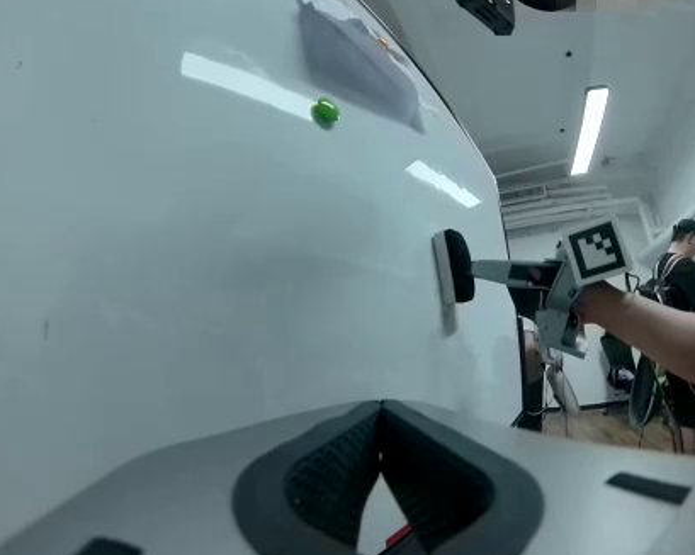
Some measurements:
How far off is the spot at pixel column 313, row 257 from the eraser at column 456, row 270? about 9.0 inches
Need to know the nearer one: the spot at pixel column 313, row 257 or the eraser at column 456, row 270. the spot at pixel column 313, row 257
Looking at this photo, is the spot at pixel column 505, row 131 farther from the camera than the spot at pixel column 180, row 355? yes
What is the depth value of the spot at pixel column 442, row 398? about 12.7 inches
I need to know if the spot at pixel column 362, row 282 is closer than 6 inches to the camera. no
How far apart are the spot at pixel column 505, row 131 and the spot at pixel column 442, row 398 in real space, point to point? about 138.0 inches
How far does the spot at pixel column 197, row 341 lie from the point of view of this shot? about 5.6 inches
distance from camera to the spot at pixel column 410, row 341? about 11.5 inches
